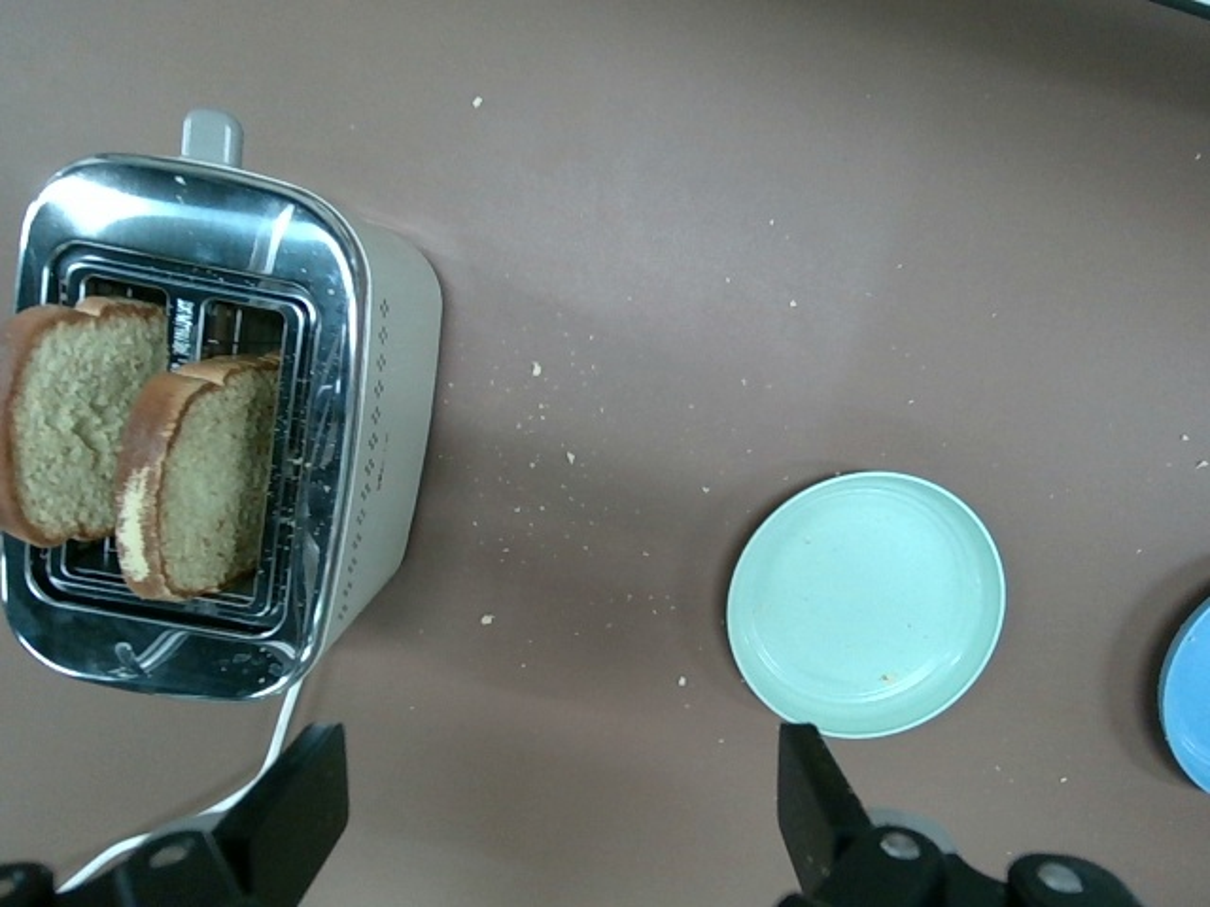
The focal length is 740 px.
Is the slice located at column 78, row 363 farther from the camera than the blue plate located at column 1175, row 694, or is it the other way around?
A: the slice
B: the blue plate
B
Which is closer to the camera if you compare the mint-green plate located at column 866, row 590 and the toaster?
A: the toaster
B: the mint-green plate
A
Is the breadth of the mint-green plate located at column 866, row 590 smaller than 10 cm?
A: Yes
B: No
B
